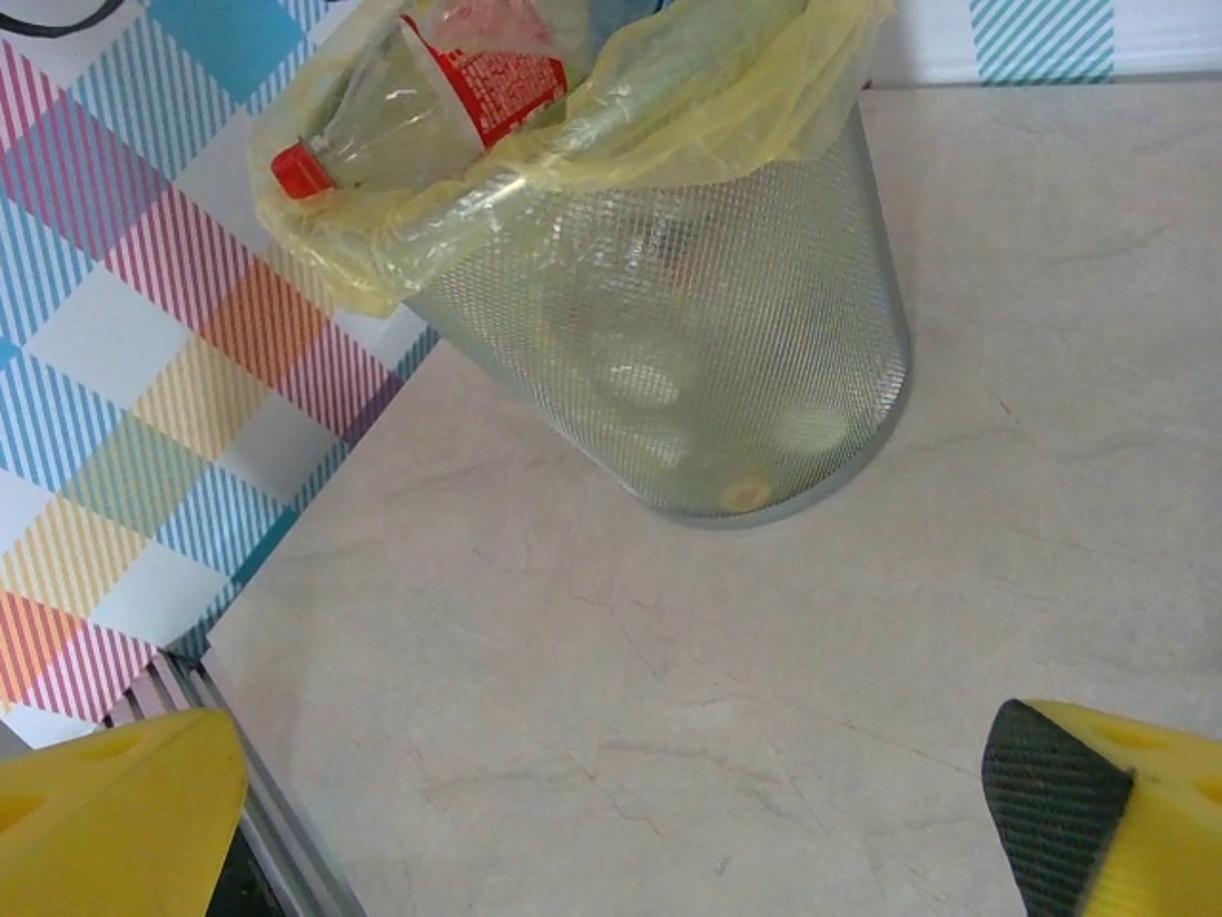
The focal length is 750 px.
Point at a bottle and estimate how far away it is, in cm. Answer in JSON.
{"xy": [422, 109], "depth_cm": 30.8}
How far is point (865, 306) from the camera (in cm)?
37.1
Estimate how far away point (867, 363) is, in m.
0.39
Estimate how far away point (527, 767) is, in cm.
44.6
